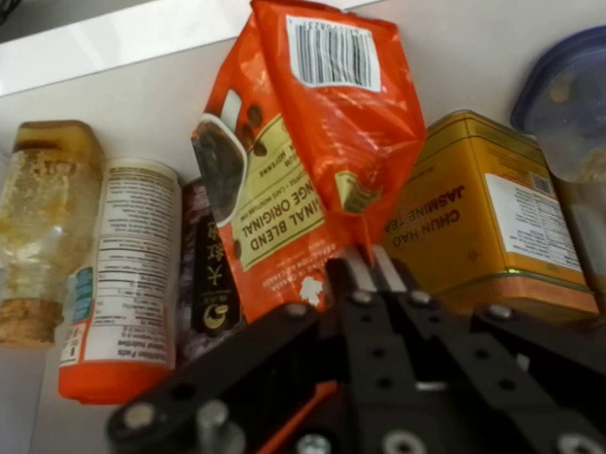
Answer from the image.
Question: Verify: the dark pouch located at (209, 271) has smaller depth from the camera than the packet located at (275, 233). Yes or no?
Answer: No

Question: Depth-wise, the surface at (550, 401) or the corked bottle located at (45, 227): which comes first?
Answer: The surface at (550, 401), I think.

Question: How far does the white-labelled can located at (123, 265) lie from the point of view of this shot?
Answer: The white-labelled can located at (123, 265) sits about 25cm away.

Question: Ranking the surface at (369, 418) and the yellow tea tin located at (470, 214) by distance from the camera, which comes out farther?
Answer: The yellow tea tin located at (470, 214) is deeper.

Question: Given the surface at (505, 115) and the surface at (80, 60), return the one closer to the camera.
Answer: The surface at (80, 60) is closer to the camera.

Question: farther from camera: the surface at (120, 131) or the surface at (590, 108)?
Answer: Looks like the surface at (120, 131).

Question: How far away does the surface at (449, 212) sit from the point where this was shot?
Answer: It's about 26cm away.

Question: Determine the distance from the yellow tea tin located at (470, 214) to the dark pouch located at (209, 271).
Answer: My estimate is 15cm.

